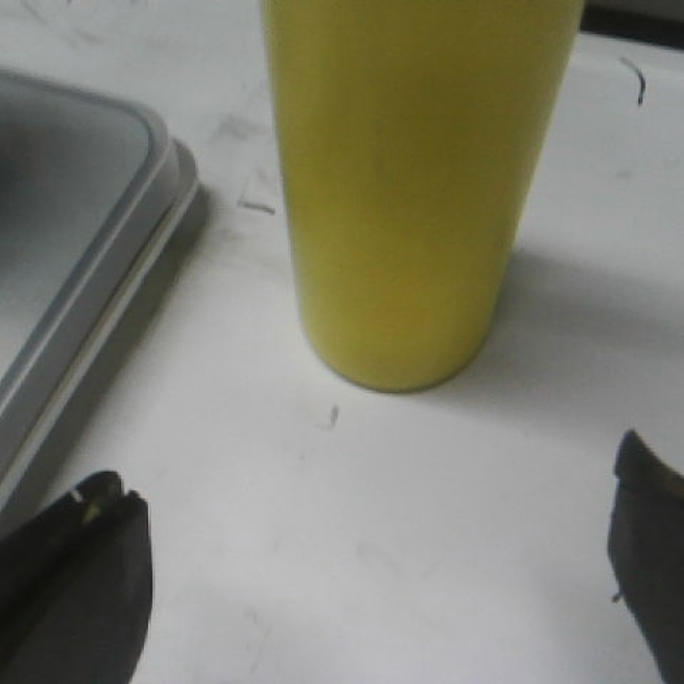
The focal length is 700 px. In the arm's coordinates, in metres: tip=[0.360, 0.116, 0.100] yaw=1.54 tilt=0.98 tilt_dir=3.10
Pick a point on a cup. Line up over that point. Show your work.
Cup: at (413, 103)
Spot straight below the gripper: (378, 629)
Offset right in the picture ~ 0.008 m
Offset up in the picture ~ 0.062 m
Picture right, in the arm's axes = (cos(yaw), sin(yaw)) = (cos(1.54), sin(1.54)) = (0.031, 1.000)
Picture up, in the arm's axes = (-sin(yaw), cos(yaw)) = (-1.000, 0.031)
Move = offset right * picture right + offset up * picture up = 0.008 * (0.031, 1.000) + 0.062 * (-1.000, 0.031) = (-0.062, 0.010) m
Goal = tip + move = (0.360, 0.116) + (-0.062, 0.010) = (0.298, 0.126) m
Length of the move = sqrt((-0.062)**2 + 0.010**2) = 0.063 m
Lined up already (within 0.02 m)? 0.063 >= 0.02, so no
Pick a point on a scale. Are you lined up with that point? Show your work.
Scale: at (24, 278)
Spot straight below the gripper: (378, 629)
Offset right in the picture ~ -0.095 m
Offset up in the picture ~ 0.082 m
Picture right, in the arm's axes = (cos(yaw), sin(yaw)) = (cos(1.54), sin(1.54)) = (0.031, 1.000)
Picture up, in the arm's axes = (-sin(yaw), cos(yaw)) = (-1.000, 0.031)
Move = offset right * picture right + offset up * picture up = -0.095 * (0.031, 1.000) + 0.082 * (-1.000, 0.031) = (-0.085, -0.092) m
Goal = tip + move = (0.360, 0.116) + (-0.085, -0.092) = (0.275, 0.024) m
Length of the move = sqrt((-0.085)**2 + (-0.092)**2) = 0.125 m
Lined up (within 0.02 m)? 0.125 >= 0.02, so no
